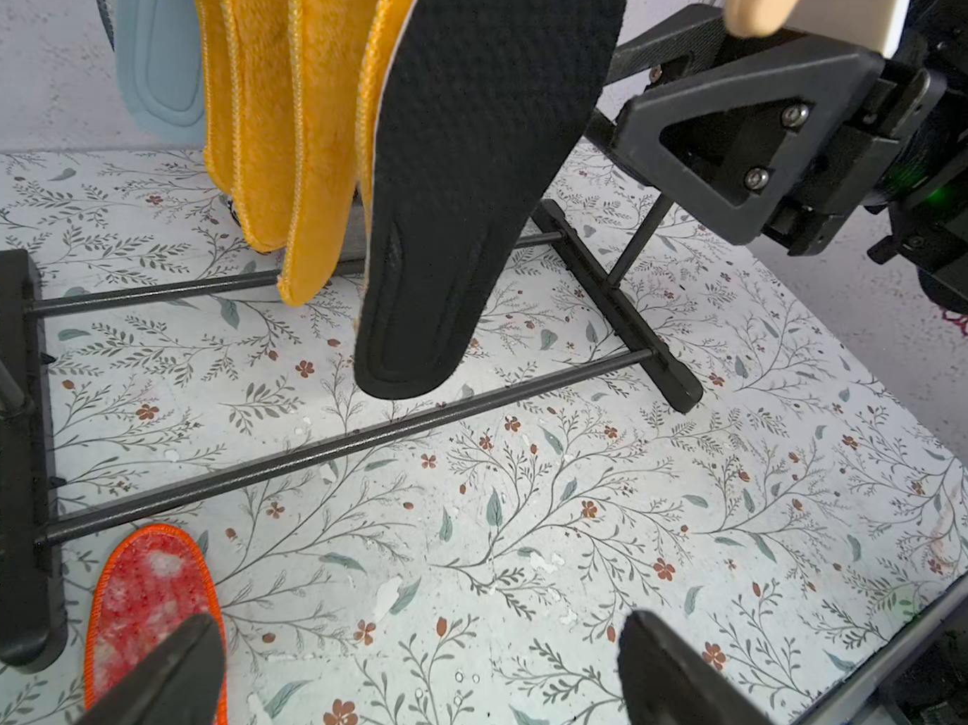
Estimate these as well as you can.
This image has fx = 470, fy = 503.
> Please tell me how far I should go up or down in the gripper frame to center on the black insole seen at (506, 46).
up: 105 mm
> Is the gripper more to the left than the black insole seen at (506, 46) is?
yes
